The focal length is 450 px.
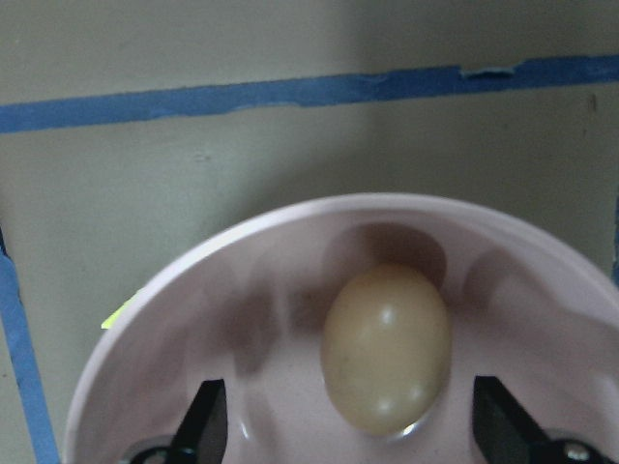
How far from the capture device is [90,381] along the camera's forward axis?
10.4 centimetres

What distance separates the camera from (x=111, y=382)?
0.372 feet

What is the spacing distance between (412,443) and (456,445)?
1.7 cm

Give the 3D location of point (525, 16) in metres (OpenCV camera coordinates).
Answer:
(0.072, -0.073, 0.151)

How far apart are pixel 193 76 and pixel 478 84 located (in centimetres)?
9.8

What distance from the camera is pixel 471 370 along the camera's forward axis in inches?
6.48

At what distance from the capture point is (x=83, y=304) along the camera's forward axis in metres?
0.171

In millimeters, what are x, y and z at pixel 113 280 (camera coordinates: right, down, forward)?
(-75, 19, 169)

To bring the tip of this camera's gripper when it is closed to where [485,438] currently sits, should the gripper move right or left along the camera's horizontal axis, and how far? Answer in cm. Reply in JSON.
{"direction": "right", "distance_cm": 4.1}

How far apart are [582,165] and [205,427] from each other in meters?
0.154

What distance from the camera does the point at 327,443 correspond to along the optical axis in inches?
6.90

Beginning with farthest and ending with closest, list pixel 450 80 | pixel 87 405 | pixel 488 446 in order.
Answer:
pixel 450 80, pixel 488 446, pixel 87 405

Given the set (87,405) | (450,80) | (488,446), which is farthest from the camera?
(450,80)

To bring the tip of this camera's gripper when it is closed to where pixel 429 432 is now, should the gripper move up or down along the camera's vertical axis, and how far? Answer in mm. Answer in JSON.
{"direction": "down", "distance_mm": 19}

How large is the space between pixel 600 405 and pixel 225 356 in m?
0.118

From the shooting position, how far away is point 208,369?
0.158 meters

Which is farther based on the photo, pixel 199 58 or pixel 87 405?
pixel 199 58

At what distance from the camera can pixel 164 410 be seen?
0.468ft

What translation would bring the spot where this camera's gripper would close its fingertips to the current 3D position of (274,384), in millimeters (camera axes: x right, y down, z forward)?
(-27, 0, 10)

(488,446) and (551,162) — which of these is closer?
(488,446)

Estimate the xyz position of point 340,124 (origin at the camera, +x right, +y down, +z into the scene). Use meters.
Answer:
(0.010, -0.038, 0.157)

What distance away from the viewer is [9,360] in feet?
0.575

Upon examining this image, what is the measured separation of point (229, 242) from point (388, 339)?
6.3 cm

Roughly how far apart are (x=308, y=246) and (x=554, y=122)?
98 mm

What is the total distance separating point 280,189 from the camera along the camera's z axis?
0.162 m

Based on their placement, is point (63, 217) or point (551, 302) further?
point (63, 217)

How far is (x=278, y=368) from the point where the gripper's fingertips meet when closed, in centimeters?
2.8
